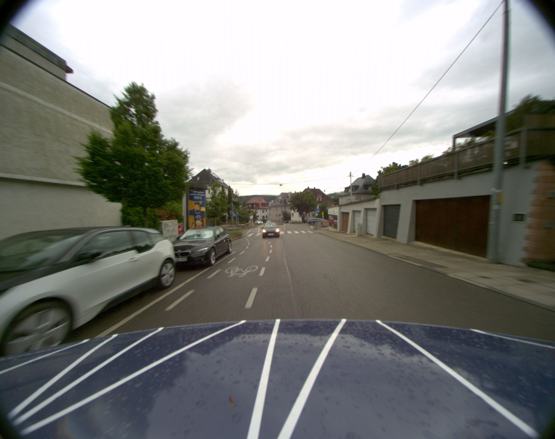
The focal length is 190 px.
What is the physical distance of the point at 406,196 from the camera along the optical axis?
1120 cm

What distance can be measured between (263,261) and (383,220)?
33.7 feet

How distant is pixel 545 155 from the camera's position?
5470 millimetres

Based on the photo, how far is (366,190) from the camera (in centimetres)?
5530

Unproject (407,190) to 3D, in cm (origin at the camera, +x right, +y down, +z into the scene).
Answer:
(737, -179, 1111)

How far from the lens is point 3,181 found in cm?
624

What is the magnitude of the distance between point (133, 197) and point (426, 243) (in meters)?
13.5

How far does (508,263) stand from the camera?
5.86 metres

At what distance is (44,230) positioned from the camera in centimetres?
746

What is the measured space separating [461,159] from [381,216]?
6.88 m

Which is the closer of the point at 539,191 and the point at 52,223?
the point at 539,191

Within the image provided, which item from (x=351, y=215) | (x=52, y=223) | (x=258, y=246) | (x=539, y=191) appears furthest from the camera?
(x=351, y=215)

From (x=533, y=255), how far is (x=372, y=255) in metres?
4.54

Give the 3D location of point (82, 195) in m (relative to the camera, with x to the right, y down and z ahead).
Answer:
(-8.95, -1.21, 8.90)

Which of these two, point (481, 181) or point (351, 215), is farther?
point (351, 215)

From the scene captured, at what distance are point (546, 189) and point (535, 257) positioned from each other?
1844mm

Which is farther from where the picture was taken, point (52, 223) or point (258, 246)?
point (258, 246)

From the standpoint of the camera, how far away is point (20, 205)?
679 centimetres

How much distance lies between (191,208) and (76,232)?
5.00m

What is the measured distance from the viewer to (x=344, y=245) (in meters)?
12.6

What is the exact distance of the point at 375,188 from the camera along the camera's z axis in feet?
164

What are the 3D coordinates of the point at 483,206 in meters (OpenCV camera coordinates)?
(7.34, -0.56, 6.99)

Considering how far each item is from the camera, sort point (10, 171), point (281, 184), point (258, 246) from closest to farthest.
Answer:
point (10, 171) → point (258, 246) → point (281, 184)
